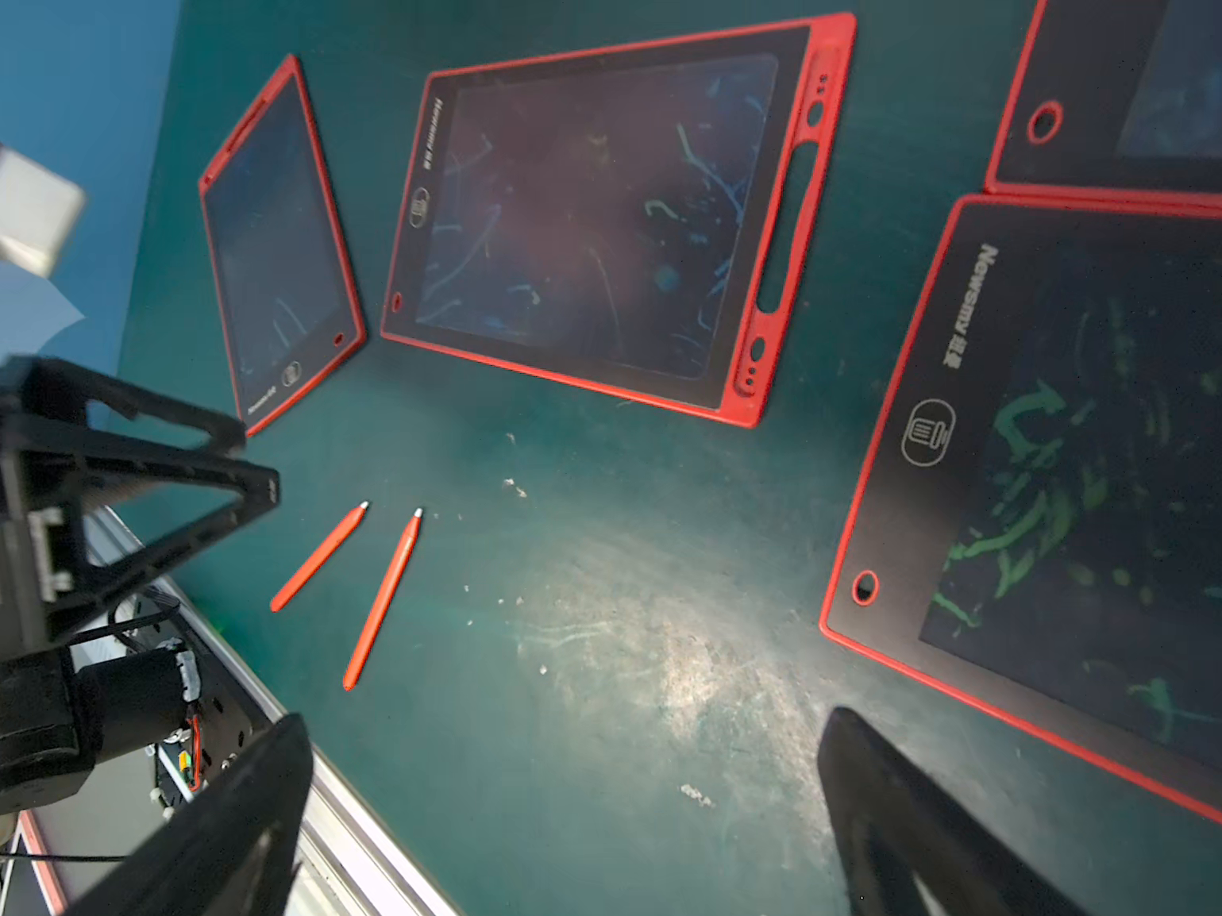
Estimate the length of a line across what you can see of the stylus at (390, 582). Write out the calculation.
True size ≈ 11.9 cm
Opposite edges: (346, 690), (421, 508)
Apparent size = √((421 - 346)² + (690 - 508)²) = 197 px
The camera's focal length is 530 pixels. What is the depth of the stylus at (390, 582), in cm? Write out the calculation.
Depth = focal length · true size / apparent size = 530 · 11.9 / 197 = 32.0 cm
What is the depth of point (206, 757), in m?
0.39
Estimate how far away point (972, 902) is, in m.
0.07
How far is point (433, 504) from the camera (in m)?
0.30
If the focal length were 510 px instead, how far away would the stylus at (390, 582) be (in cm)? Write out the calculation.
Depth = focal length · true size / apparent size = 510 · 11.9 / 197 = 30.8 cm
